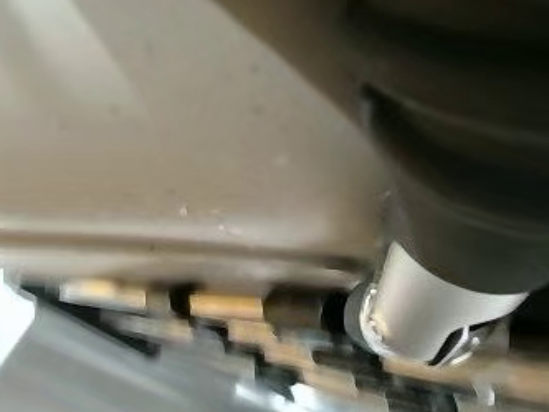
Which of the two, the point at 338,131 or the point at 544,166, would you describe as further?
the point at 338,131

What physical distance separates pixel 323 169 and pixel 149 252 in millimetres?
112

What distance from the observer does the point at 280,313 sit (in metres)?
0.242

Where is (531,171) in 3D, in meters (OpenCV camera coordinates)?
(0.037, -0.005, 0.078)

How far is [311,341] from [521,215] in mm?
187

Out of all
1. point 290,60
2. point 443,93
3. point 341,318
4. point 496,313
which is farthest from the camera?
point 341,318

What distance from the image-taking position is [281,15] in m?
0.088

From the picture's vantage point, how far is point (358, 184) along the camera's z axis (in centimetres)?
13.2

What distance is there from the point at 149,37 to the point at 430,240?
0.229 feet

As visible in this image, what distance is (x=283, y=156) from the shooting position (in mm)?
125

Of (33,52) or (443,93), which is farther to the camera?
(33,52)

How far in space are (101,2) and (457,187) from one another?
0.229ft

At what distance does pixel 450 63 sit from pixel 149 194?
6.21 inches

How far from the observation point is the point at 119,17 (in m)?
0.098

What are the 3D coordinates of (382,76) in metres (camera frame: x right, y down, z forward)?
(0.014, -0.017, 0.072)

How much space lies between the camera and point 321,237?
16.5 centimetres

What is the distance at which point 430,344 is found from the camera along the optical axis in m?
0.156

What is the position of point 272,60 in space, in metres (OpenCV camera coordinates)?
(-0.001, -0.027, 0.099)

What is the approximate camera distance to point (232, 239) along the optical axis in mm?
173

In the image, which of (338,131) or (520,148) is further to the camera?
(338,131)

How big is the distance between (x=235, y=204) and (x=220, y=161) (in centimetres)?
2.1

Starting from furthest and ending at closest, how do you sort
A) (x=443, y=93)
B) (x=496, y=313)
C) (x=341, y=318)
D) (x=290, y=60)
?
(x=341, y=318) > (x=496, y=313) > (x=290, y=60) > (x=443, y=93)

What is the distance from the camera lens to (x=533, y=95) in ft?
0.207
